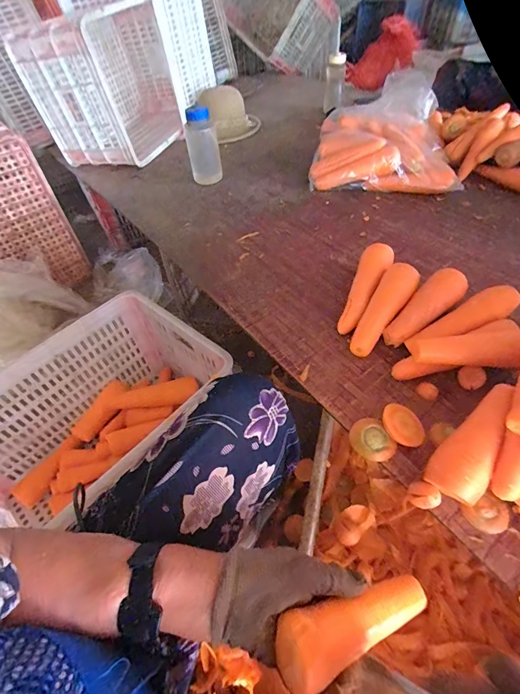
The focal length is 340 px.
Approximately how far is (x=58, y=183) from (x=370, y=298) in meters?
1.688

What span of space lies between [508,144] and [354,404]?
803 millimetres

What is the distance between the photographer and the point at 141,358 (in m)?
0.907

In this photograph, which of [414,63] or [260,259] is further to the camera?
[414,63]

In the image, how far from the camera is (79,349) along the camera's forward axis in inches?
29.51

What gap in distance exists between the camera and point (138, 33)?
117.1 cm

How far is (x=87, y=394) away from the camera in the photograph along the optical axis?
0.829 meters

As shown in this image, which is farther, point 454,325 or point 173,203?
point 173,203

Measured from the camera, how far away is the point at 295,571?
28.2cm

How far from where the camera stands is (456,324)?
0.509 metres

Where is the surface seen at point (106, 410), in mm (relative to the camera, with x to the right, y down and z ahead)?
(-360, 148, 802)

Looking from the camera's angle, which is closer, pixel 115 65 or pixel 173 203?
pixel 173 203

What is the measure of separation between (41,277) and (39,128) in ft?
2.540

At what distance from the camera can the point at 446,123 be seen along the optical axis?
94.1 cm

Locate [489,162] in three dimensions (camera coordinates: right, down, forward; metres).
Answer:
(0.554, -0.446, 0.825)

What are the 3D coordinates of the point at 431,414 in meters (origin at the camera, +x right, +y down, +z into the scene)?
(0.229, 0.089, 0.455)

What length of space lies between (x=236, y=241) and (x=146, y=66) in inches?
39.38

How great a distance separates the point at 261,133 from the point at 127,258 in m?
0.619

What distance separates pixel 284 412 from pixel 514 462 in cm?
24.2

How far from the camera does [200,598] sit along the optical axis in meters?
0.275

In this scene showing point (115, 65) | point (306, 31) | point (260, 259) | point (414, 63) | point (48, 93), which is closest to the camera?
point (260, 259)

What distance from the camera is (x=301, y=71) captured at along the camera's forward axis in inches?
63.18

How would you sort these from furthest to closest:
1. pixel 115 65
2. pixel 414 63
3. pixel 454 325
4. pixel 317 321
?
pixel 414 63 > pixel 115 65 > pixel 317 321 > pixel 454 325
